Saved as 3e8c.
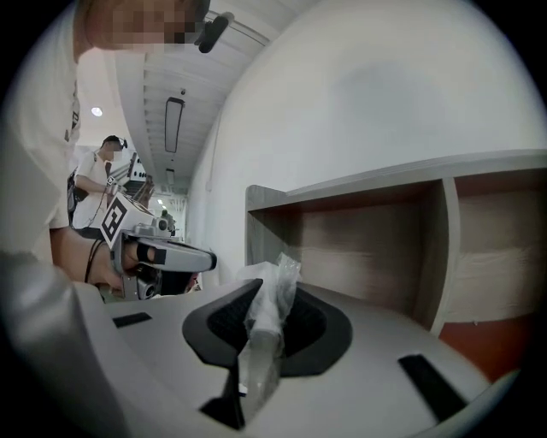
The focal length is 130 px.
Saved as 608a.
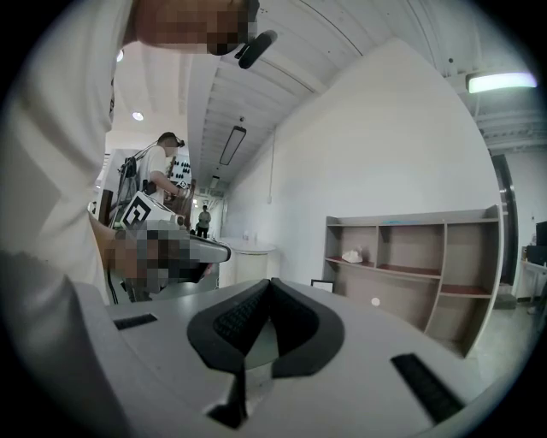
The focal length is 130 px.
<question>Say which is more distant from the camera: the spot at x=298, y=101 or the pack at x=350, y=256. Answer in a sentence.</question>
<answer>It's the spot at x=298, y=101.</answer>
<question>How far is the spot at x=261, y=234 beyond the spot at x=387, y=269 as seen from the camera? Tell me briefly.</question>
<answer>Looks like 137.0 centimeters.</answer>
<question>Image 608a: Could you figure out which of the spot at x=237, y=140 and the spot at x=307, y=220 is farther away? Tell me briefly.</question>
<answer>The spot at x=237, y=140, by depth.</answer>
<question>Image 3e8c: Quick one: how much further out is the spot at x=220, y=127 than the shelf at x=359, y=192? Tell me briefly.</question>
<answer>About 102.2 centimeters.</answer>
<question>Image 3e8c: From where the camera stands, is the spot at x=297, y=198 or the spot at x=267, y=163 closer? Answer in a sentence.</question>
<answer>The spot at x=297, y=198 is in front.</answer>
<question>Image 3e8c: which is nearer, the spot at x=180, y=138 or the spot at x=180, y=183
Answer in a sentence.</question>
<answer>It's the spot at x=180, y=138.</answer>
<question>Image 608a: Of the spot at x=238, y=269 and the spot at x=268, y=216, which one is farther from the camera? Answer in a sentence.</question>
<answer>I think the spot at x=268, y=216.</answer>
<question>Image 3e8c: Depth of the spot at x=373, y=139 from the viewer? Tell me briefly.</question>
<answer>Roughly 20.0 centimeters from the viewpoint.</answer>
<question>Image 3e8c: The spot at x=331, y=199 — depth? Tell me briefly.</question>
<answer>Somewhere near 16.2 centimeters.</answer>
